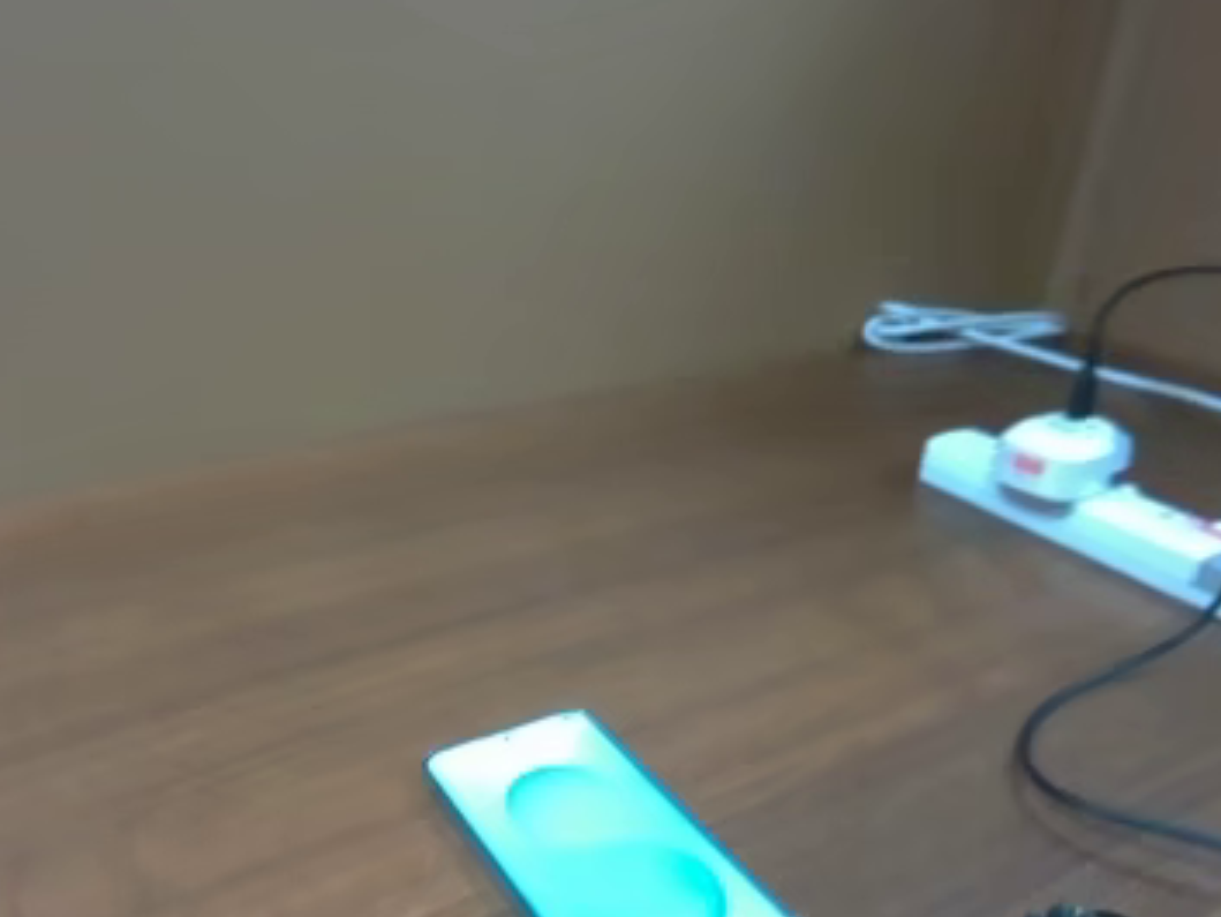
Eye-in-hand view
- Does the plug span less than 20 mm in width? Write 1 for yes and 0 for no.
- 0
- Horizontally speaking, does the plug need to move left or right to be in the middle of the image?
- Left.
